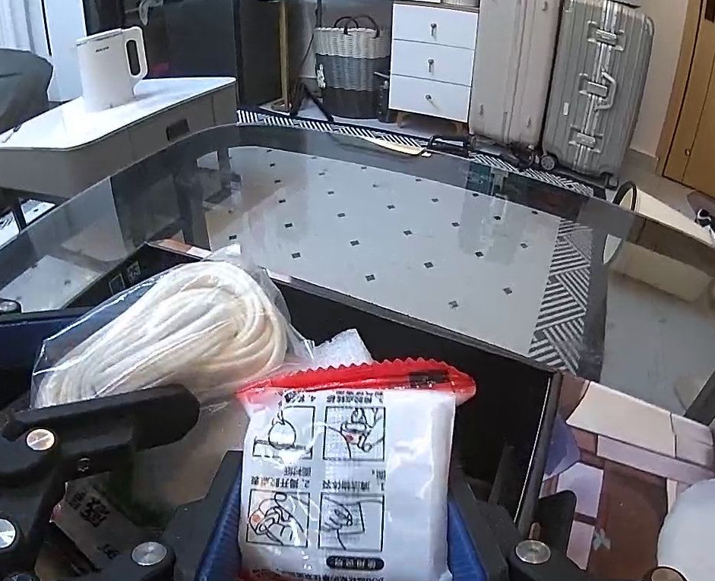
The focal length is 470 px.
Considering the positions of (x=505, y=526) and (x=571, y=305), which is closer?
(x=505, y=526)

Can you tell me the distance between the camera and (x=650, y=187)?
5.675 feet

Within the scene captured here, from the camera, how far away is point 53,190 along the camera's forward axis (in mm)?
961

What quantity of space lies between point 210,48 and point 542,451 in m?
2.406

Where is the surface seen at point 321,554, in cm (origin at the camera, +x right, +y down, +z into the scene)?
(-0.7, 5.5, 8.7)

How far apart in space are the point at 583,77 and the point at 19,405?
181.1cm

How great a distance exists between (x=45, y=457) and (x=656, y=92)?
93.70 inches

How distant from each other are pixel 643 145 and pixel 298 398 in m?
2.359

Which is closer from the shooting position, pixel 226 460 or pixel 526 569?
pixel 526 569

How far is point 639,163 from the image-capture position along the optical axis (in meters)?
1.907

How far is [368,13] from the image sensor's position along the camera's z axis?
1.862 m

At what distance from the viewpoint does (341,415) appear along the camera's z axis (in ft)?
0.340

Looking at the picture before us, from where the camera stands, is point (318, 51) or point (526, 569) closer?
point (526, 569)

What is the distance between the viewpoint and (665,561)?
0.147 m

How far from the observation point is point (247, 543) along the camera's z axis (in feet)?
0.299

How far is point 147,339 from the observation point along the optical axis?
0.128 meters

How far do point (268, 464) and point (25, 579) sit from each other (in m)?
0.061

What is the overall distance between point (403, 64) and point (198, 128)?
0.995 meters

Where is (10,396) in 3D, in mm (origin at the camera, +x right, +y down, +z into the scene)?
(-127, 35, 133)

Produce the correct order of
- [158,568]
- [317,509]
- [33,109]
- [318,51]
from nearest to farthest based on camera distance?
[158,568]
[317,509]
[33,109]
[318,51]

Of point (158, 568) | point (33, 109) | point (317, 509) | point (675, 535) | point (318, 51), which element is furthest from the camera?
point (318, 51)

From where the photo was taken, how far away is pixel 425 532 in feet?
0.283

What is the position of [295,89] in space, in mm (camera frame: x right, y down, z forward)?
(-315, -1067, 2283)
